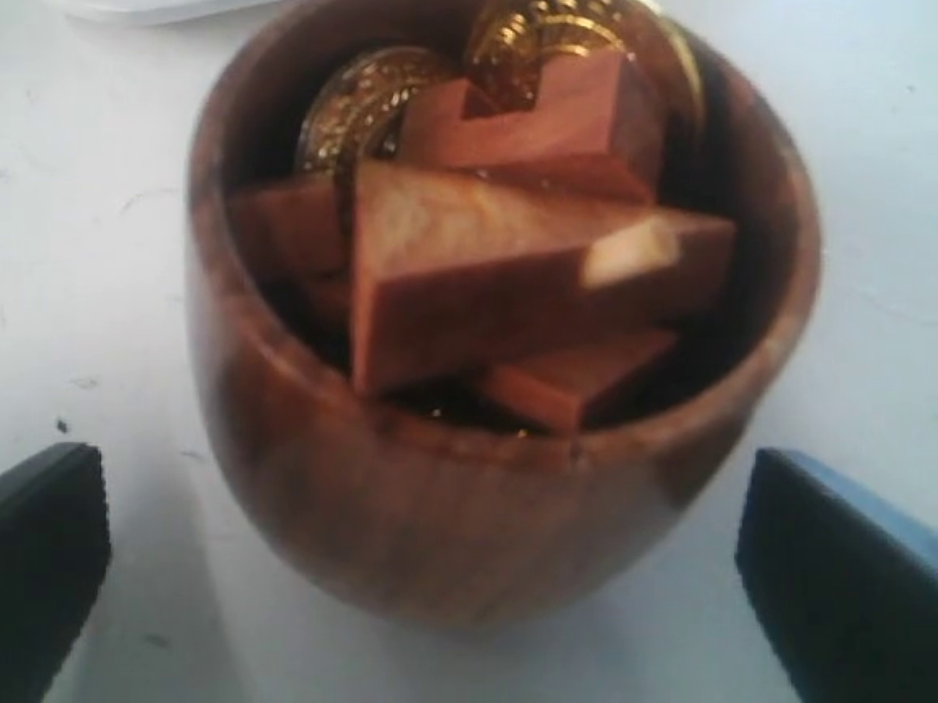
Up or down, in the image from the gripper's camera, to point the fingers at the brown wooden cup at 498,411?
Up, as the camera sees it.
